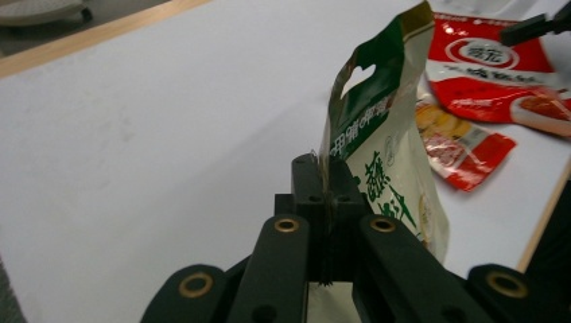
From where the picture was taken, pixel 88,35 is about 43 centimetres away.
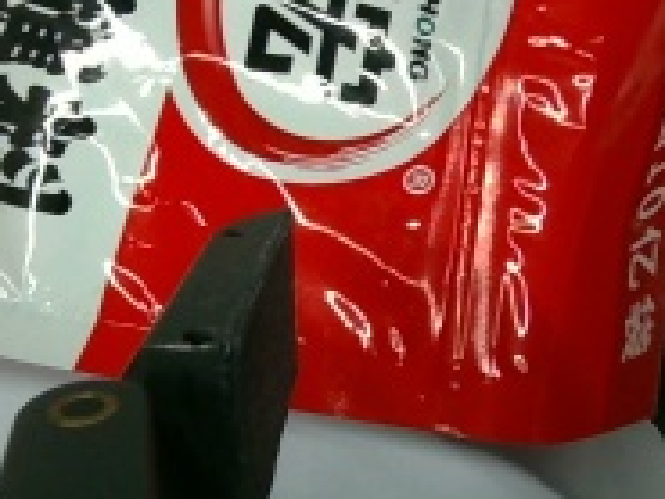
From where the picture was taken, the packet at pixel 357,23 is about 14 centimetres away.
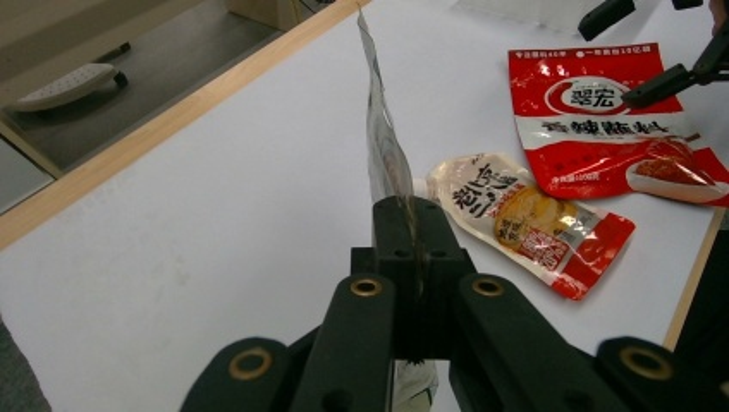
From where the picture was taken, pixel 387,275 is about 8 centimetres away.
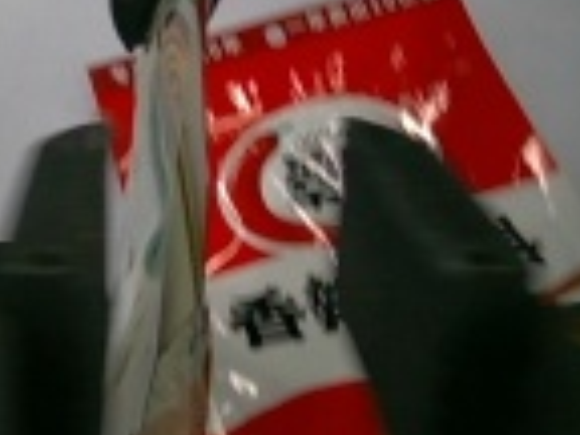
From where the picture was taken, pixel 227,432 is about 28 centimetres away.
